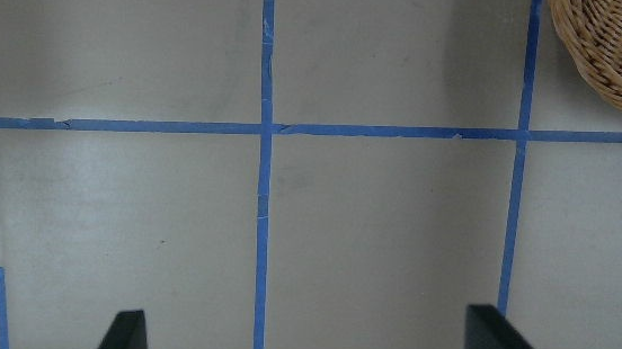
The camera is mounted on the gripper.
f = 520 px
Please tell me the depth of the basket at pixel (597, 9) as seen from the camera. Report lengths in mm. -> roughly 449 mm
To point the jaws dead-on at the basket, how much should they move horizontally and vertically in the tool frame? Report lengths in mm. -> right by 273 mm / up by 133 mm
